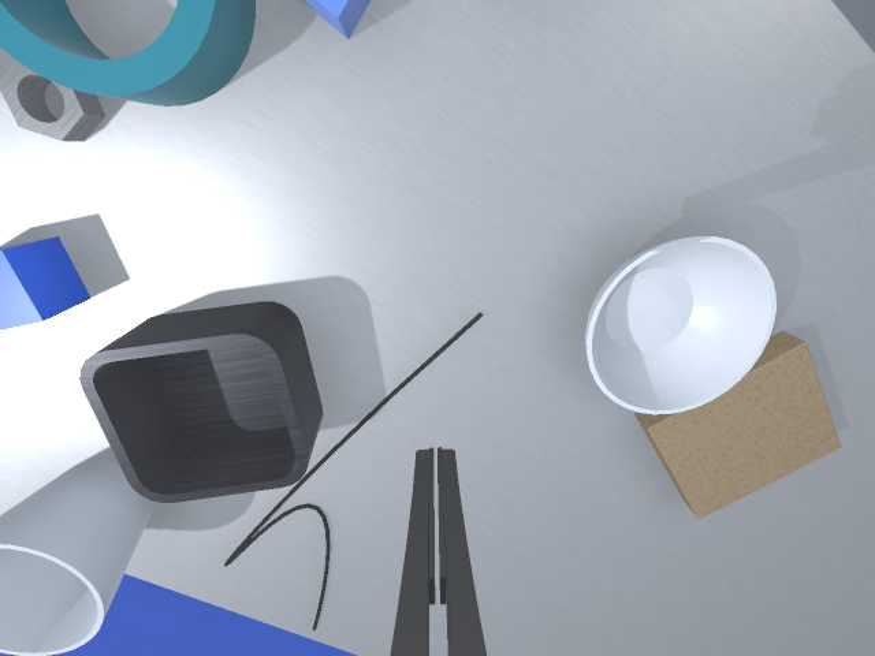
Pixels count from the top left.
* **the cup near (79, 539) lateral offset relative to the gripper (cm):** left 20
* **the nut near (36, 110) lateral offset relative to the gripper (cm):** left 19
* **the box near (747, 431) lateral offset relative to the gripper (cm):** right 22
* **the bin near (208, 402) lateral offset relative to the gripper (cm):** left 15
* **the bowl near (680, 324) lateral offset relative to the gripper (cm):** right 16
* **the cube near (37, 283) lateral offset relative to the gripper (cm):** left 21
